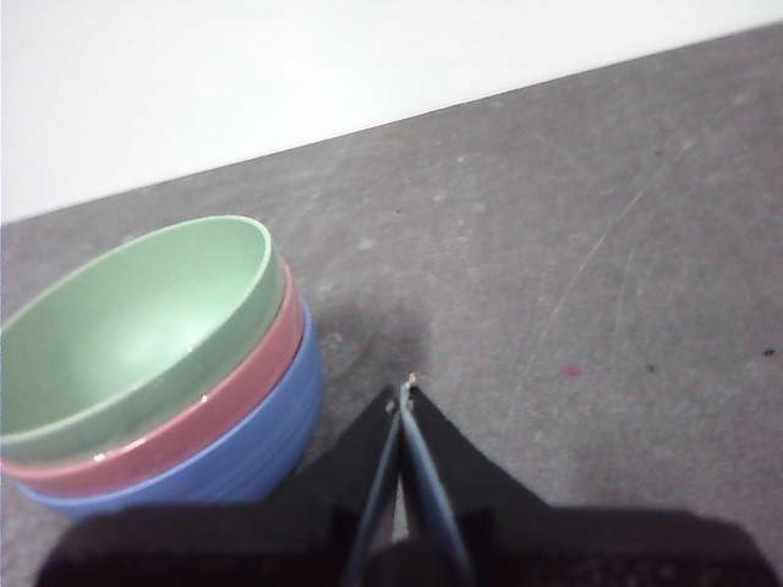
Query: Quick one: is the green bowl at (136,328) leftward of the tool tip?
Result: Yes
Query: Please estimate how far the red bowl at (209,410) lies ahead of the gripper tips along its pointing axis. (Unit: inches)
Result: 2.6 in
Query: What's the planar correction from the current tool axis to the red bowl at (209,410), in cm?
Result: Left: 7.3 cm; down: 4.6 cm
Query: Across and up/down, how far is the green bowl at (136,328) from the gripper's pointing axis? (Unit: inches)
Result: Left: 6.0 in; down: 2.5 in
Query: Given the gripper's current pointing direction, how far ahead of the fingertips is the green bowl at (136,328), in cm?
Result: 17.5 cm
